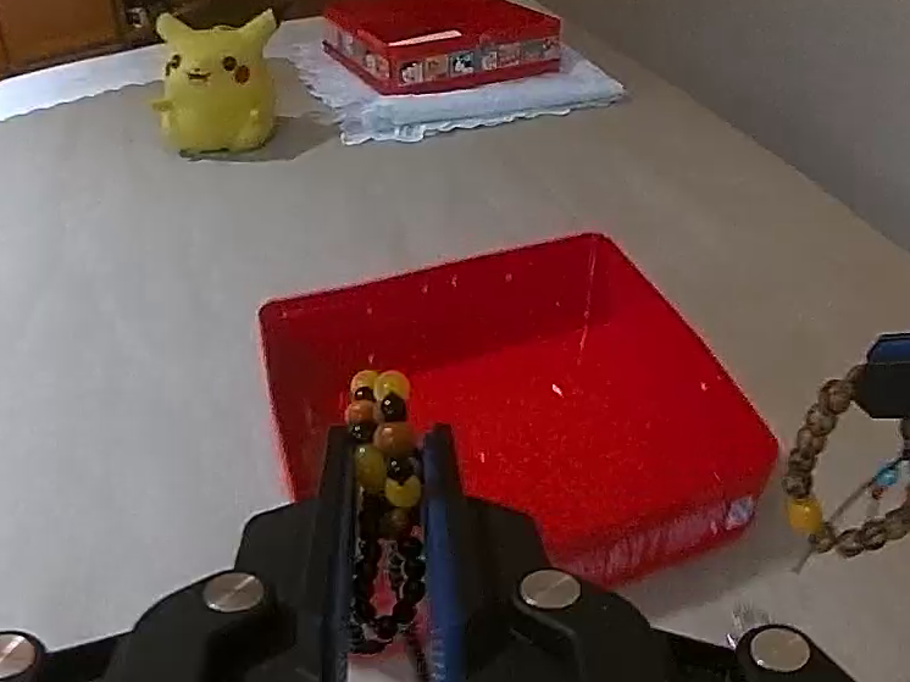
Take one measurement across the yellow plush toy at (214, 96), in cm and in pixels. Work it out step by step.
Physical span ≈ 14.3 cm
Edges: (214, 155), (216, 25)
Apparent span = √((216 - 214)² + (155 - 25)²) = 130 px
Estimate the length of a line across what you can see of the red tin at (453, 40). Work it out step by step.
Physical span ≈ 31.4 cm
Edges: (324, 50), (561, 32)
Apparent span = √((561 - 324)² + (50 - 32)²) = 238 px
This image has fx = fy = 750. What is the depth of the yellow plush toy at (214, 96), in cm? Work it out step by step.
Depth = focal length · physical span / apparent span = 750 · 14.3 / 130 = 82.5 cm
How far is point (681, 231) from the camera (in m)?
0.643
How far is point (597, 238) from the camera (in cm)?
52.0
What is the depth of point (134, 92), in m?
1.027
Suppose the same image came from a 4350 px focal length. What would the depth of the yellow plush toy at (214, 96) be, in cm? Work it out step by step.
Depth = focal length · physical span / apparent span = 4350 · 14.3 / 130 = 478.5 cm
